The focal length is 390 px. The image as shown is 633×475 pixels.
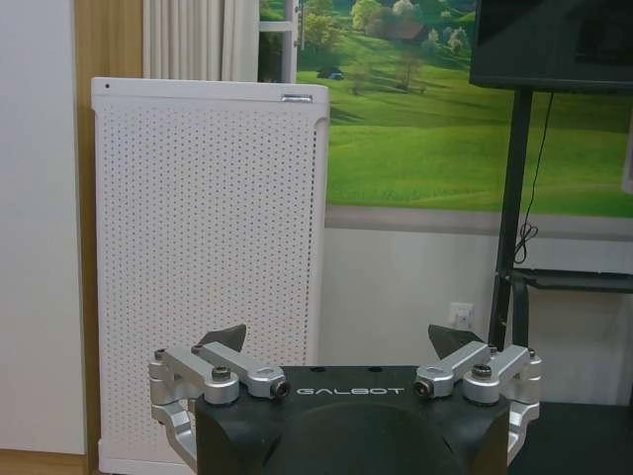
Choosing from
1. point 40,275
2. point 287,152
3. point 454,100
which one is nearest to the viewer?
point 287,152

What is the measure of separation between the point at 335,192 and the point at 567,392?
1.15 metres

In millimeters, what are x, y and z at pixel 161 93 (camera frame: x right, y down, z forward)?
(-358, -340, 881)

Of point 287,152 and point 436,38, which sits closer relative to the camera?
point 287,152

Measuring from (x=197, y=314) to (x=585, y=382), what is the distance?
1.43m

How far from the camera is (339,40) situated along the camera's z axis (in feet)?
4.40

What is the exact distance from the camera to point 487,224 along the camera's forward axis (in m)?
1.39

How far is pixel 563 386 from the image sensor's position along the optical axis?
57.07 inches

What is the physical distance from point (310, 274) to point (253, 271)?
0.14 meters

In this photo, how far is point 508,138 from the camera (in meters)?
1.35

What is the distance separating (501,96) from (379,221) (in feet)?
1.96

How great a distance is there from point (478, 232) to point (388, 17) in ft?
2.67

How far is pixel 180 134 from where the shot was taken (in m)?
0.89

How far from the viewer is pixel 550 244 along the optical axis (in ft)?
4.56

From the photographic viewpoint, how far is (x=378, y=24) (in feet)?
4.36

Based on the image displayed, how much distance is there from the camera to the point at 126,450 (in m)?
1.00

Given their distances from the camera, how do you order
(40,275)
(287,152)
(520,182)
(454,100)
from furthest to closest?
1. (454,100)
2. (520,182)
3. (40,275)
4. (287,152)

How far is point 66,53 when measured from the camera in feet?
2.99

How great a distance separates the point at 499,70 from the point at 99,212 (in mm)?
1126

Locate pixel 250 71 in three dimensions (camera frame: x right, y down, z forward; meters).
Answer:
(-0.223, -0.560, 1.268)

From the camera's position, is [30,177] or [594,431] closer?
[30,177]

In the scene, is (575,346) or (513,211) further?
(575,346)

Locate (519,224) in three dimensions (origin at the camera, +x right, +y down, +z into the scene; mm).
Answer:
(721, -66, 1387)
